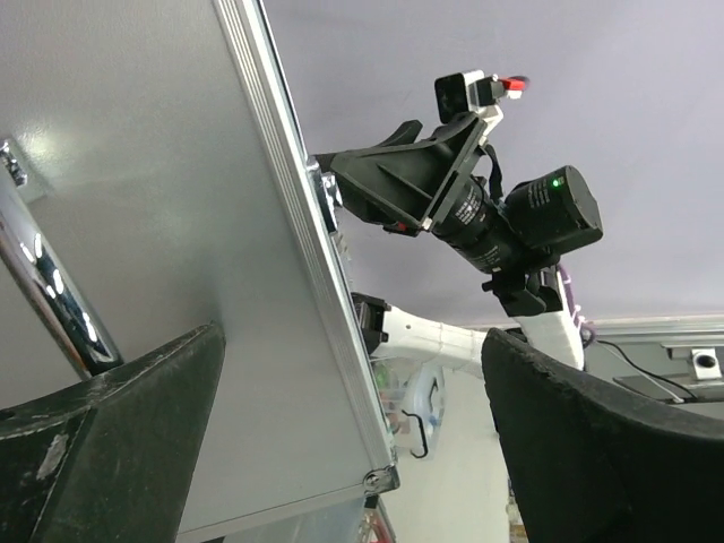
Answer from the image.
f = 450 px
What is the distance between the camera and pixel (543, 188), in m? Tell me briefly.
Looks like 0.358m.
What is the distance between the camera and pixel (537, 67), in m? Tell me briefly.
Looks like 0.635m.
What is the distance between the camera and pixel (620, 522), in m? Tell me briefly.
Looks like 0.070m.
What is the distance between the camera and pixel (44, 129), in m? Tell me briefly.
Looks like 0.111m.
